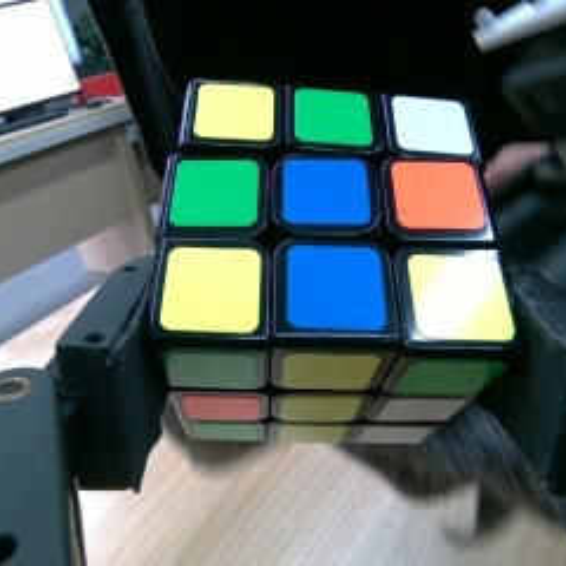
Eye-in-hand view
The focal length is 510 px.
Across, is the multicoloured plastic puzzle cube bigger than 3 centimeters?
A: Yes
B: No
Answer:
A
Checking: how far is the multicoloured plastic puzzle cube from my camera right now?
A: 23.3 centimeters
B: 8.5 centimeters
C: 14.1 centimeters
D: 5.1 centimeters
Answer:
B
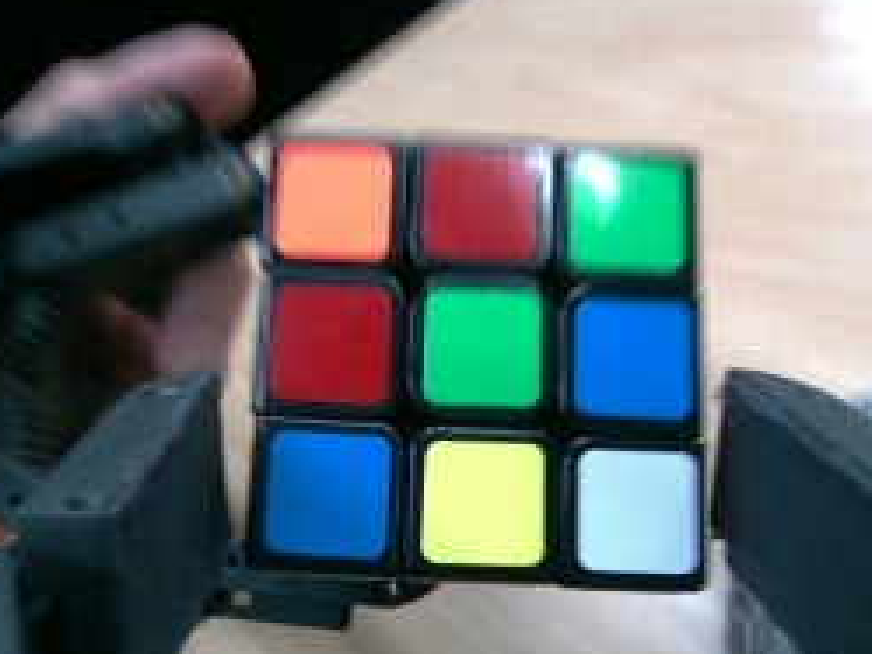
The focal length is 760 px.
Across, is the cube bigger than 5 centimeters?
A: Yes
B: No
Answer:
A
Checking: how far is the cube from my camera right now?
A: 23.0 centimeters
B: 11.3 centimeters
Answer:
B
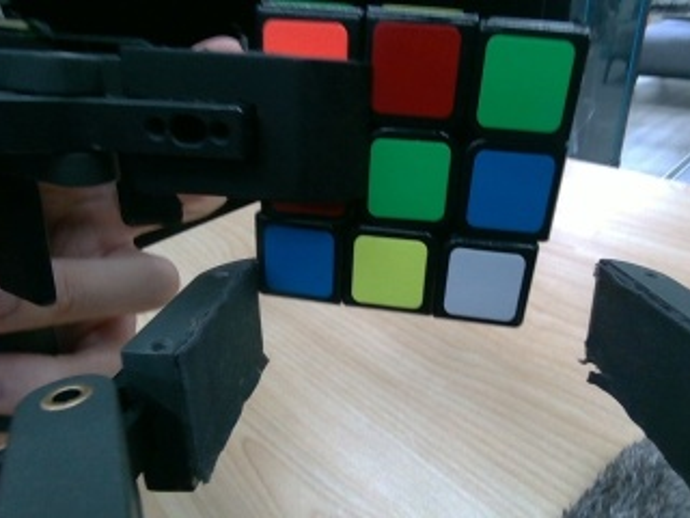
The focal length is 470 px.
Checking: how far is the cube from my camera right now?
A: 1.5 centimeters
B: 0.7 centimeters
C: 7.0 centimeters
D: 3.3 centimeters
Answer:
C
